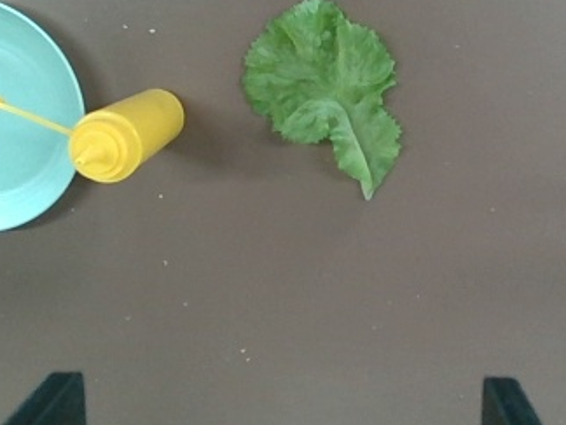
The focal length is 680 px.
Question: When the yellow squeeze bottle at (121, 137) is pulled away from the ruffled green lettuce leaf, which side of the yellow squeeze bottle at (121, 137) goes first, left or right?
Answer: left

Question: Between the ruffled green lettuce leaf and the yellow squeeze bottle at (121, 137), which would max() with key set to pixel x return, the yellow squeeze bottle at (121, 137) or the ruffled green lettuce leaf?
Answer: the ruffled green lettuce leaf

